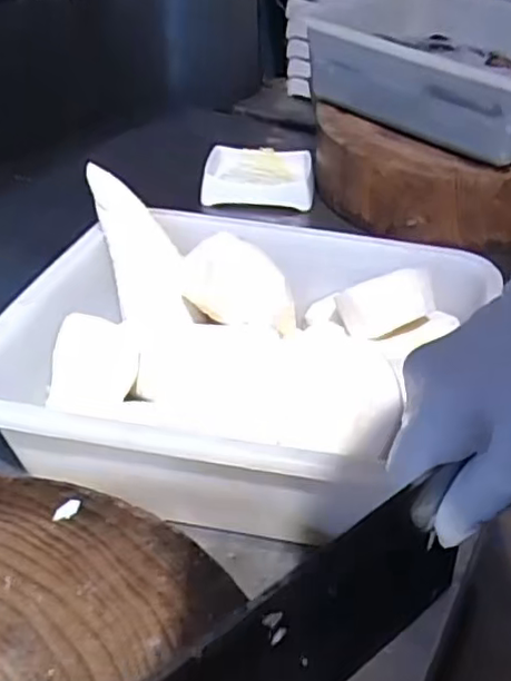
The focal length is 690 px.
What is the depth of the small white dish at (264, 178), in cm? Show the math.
Edge pixels: (202, 176), (314, 182)
Actual size: about 15.4 cm
Size in the image = sqrt((314 - 202)^2 + (182 - 176)^2) = 112 px
Distance from the camera = focal length * actual size / size in the image = 690 * 15.4 / 112 = 94.9 cm
